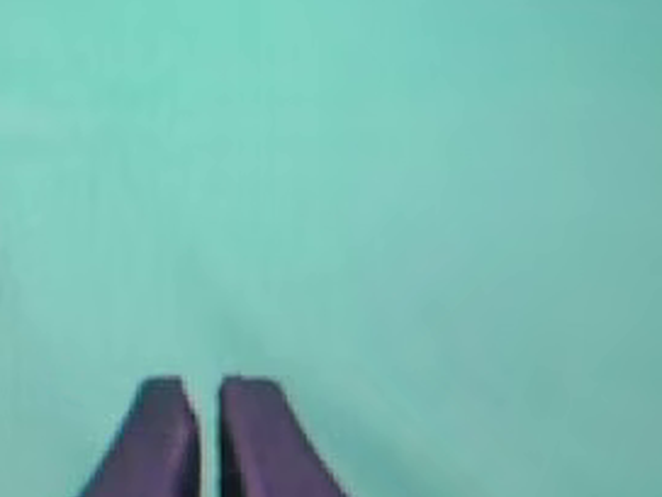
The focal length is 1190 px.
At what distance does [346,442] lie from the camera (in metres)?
0.292

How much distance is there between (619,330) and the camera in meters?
0.326

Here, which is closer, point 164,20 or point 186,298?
point 186,298

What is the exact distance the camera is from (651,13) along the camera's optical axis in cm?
45.2

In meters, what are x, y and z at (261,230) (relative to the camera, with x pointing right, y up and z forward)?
(-0.020, 0.005, 0.349)

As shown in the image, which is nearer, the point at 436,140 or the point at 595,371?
the point at 595,371

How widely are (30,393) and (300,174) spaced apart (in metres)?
0.114

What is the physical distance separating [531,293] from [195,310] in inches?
3.59

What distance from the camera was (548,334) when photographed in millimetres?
323

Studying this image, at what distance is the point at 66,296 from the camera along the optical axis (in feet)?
1.058

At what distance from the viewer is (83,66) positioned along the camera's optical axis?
409mm

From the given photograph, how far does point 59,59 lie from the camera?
1.349 feet

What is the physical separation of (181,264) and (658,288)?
0.130 metres

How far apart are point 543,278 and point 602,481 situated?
67 millimetres

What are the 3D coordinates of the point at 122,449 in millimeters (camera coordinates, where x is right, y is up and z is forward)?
(-17, -17, 100)

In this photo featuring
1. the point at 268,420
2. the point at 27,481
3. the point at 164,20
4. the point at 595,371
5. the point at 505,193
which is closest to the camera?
the point at 268,420

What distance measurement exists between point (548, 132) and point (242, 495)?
312mm

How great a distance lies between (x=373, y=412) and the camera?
0.300 m

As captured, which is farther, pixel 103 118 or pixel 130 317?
pixel 103 118

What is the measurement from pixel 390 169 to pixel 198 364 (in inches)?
3.95

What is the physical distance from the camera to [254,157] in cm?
37.4

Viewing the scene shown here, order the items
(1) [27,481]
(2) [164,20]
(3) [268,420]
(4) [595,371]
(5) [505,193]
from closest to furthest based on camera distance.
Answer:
(3) [268,420] → (1) [27,481] → (4) [595,371] → (5) [505,193] → (2) [164,20]

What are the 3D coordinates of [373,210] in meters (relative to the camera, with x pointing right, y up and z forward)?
(0.013, 0.011, 0.358)
